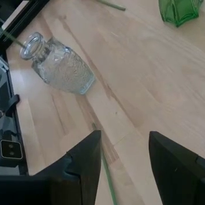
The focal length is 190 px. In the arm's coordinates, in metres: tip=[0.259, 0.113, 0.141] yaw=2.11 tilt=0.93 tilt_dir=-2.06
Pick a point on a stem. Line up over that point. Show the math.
Stem: at (107, 174)
Where the gripper would land: (189, 160)
Error right in the image ≈ -0.118 m
Error up in the image ≈ -0.014 m
Image right, in the arm's axes = (cos(yaw), sin(yaw)) = (cos(2.11), sin(2.11)) = (-0.513, 0.858)
Image up, in the arm's axes = (-sin(yaw), cos(yaw)) = (-0.858, -0.513)
Move = error right × image right + error up × image up = -0.118 × (-0.513, 0.858) + (-0.014) × (-0.858, -0.513) = (0.073, -0.094) m
New position = tip + move = (0.259, 0.113) + (0.073, -0.094) = (0.332, 0.019) m
Length of the move = √(0.073² + (-0.094)²) = 0.119 m
Lined up already (within 0.02 m)? 0.119 ≥ 0.02, so no
